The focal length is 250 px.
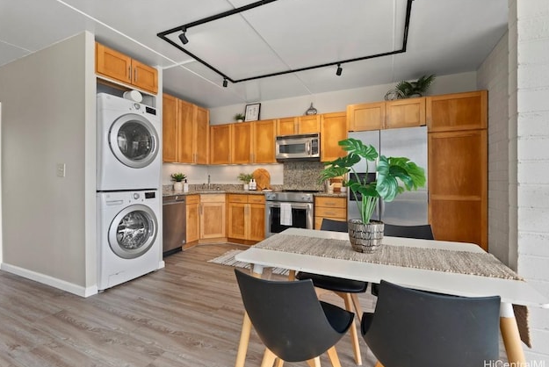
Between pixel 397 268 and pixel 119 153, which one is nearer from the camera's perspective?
pixel 397 268

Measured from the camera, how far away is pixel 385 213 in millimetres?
3204

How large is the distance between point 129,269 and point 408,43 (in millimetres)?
3908

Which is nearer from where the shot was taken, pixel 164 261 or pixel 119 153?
pixel 119 153

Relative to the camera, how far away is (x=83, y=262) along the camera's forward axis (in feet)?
7.86

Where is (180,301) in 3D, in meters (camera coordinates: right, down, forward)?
(-0.87, 1.10, 2.30)

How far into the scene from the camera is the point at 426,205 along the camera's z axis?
9.97ft

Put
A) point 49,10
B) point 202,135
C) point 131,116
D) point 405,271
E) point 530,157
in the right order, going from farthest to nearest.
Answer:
point 202,135, point 131,116, point 49,10, point 530,157, point 405,271

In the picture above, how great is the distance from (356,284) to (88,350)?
183 centimetres

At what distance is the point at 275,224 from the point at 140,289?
2.06m

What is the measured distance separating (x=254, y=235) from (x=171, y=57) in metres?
2.84

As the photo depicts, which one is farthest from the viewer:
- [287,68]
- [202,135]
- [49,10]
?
[202,135]

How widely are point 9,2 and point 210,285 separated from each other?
2987 millimetres

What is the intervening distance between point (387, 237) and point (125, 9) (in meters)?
2.80

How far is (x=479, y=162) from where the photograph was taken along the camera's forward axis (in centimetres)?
296

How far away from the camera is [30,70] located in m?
2.76

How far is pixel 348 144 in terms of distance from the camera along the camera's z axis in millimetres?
1351

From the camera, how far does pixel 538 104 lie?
4.83ft

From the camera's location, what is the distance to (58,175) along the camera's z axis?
100 inches

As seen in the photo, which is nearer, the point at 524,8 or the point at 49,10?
the point at 524,8

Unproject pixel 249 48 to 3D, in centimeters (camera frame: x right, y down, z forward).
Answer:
(-28, -152, 276)

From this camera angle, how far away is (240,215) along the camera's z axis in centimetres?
431

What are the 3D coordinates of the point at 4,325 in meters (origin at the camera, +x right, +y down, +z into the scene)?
(-2.09, 1.10, 1.92)
